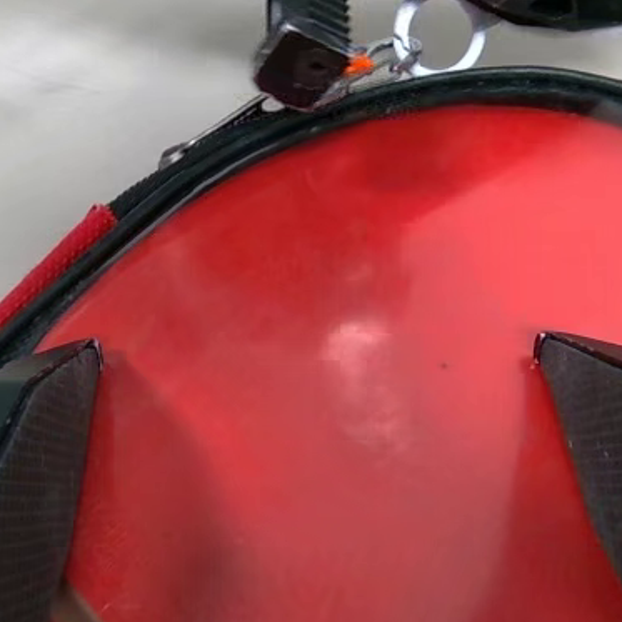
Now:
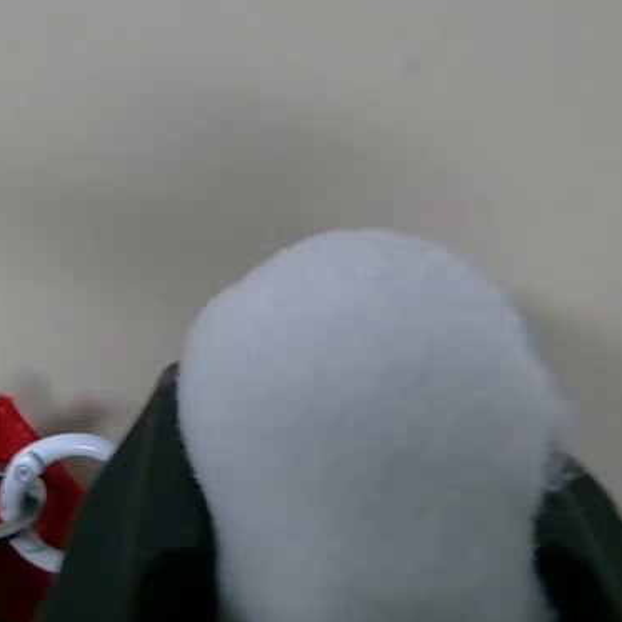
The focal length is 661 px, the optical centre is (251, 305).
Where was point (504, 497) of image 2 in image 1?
out of view
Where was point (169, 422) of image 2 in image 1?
on the gripper
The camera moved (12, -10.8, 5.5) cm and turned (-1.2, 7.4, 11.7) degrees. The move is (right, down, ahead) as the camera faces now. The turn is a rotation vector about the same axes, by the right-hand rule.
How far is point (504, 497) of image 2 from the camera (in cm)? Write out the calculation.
Same point in image 1: out of view, so can't triangulate
Estimated depth ≈ 6.3 cm
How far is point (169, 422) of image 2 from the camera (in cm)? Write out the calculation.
Same point in image 1: it moves with the camera, so can't triangulate
Estimated depth ≈ 7.5 cm
